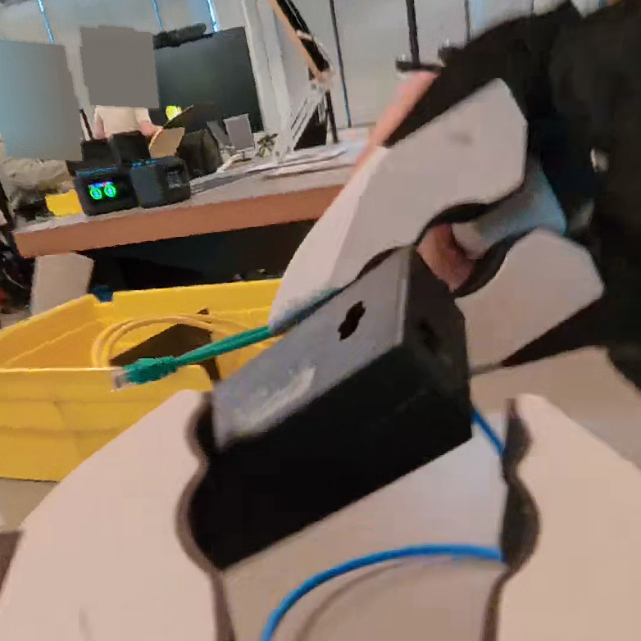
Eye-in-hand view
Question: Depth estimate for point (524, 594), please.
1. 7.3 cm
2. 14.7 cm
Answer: 1

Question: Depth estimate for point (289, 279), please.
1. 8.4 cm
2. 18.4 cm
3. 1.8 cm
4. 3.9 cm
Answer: 2

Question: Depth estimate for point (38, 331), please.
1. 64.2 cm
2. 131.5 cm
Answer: 1

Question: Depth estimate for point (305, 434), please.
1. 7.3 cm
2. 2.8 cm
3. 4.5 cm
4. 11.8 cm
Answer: 4

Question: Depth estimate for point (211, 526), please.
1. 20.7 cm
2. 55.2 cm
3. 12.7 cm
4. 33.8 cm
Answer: 3

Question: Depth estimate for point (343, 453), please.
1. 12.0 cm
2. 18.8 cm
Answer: 1

